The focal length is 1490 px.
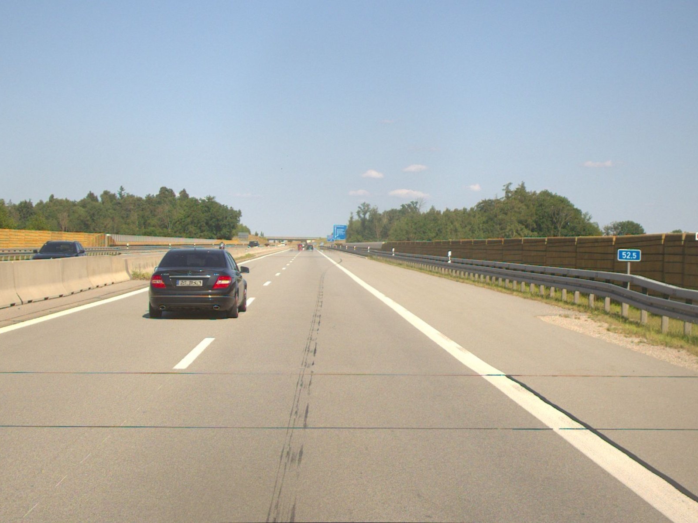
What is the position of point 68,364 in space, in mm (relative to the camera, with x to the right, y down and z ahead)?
(-3380, 1230, 17957)

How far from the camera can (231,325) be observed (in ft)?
85.9

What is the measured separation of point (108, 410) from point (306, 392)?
2315mm

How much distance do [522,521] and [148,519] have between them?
6.65 feet

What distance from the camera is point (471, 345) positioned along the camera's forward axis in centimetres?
2166

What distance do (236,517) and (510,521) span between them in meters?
1.48

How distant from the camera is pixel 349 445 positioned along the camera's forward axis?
436 inches

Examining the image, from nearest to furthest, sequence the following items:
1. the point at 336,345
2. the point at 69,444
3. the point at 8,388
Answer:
the point at 69,444 < the point at 8,388 < the point at 336,345

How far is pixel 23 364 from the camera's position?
58.5 feet

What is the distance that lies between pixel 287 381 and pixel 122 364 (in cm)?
291

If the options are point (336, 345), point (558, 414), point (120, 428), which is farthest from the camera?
point (336, 345)

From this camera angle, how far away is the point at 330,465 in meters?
10.0

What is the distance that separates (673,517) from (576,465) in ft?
6.41

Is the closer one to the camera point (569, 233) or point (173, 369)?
point (173, 369)

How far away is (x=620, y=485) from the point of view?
30.6 feet

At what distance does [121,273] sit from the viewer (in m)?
51.0

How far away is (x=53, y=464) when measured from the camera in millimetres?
9965

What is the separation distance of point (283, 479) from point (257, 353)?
10439 mm

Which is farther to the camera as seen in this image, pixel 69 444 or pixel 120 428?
pixel 120 428

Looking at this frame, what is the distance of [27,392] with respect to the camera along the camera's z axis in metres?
14.4

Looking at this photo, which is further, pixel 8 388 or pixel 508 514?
pixel 8 388

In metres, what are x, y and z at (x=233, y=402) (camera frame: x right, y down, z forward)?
(-1.07, 1.30, 13.80)

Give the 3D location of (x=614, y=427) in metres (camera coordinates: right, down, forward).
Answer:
(2.18, 1.36, 12.30)
